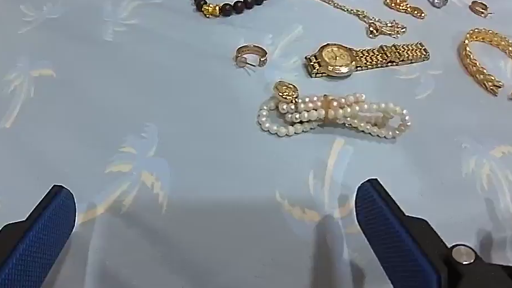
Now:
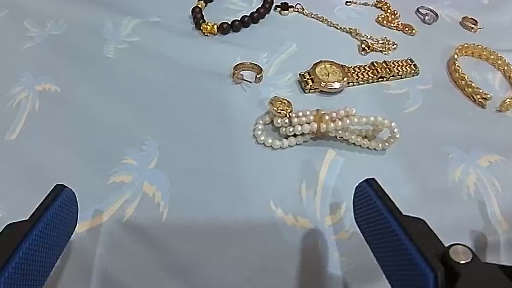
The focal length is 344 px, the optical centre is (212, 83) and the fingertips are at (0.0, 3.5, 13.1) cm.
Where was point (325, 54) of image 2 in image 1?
[332, 37]
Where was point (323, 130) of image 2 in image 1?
[331, 117]
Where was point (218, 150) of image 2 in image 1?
[221, 137]
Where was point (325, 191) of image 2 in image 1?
[334, 182]
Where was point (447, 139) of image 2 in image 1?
[459, 128]
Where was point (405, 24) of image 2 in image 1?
[413, 7]
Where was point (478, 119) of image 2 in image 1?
[491, 107]
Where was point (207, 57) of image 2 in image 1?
[209, 39]
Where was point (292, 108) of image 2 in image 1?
[298, 93]
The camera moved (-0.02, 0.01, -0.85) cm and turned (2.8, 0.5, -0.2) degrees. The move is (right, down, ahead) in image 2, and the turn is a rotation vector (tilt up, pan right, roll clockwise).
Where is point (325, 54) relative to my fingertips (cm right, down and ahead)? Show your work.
Same point in image 1: (332, 37)
Lens distortion: small
Corrected for the turn = (332, 37) rotated by (-2.8, -0.5, 0.2) degrees = (328, 55)
Parallax in x = 328 − 325 = 3 px, too small to triangulate
Depth ≈ 20.7 cm
Right of the camera ≈ 7.1 cm
Down from the camera ≈ -1.8 cm
Offset = (right, down, depth) − fingertips = (7.1, -1.8, 20.7) − (0.0, 3.5, 13.1) = (7.1, -5.3, 7.6) cm
Between the fingers? no
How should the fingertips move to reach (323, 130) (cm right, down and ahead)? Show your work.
Same point in image 1: (331, 117)
Lens distortion: small
Corrected for the turn = (331, 117) rotated by (-2.8, -0.5, 0.2) degrees = (328, 134)
Parallax in x = 328 − 323 = 5 px, too small to triangulate
Depth ≈ 15.3 cm
Right of the camera ≈ 5.2 cm
Down from the camera ≈ 2.2 cm
Offset = (right, down, depth) − fingertips = (5.2, 2.2, 15.3) − (0.0, 3.5, 13.1) = (5.2, -1.3, 2.2) cm
Between the fingers? no
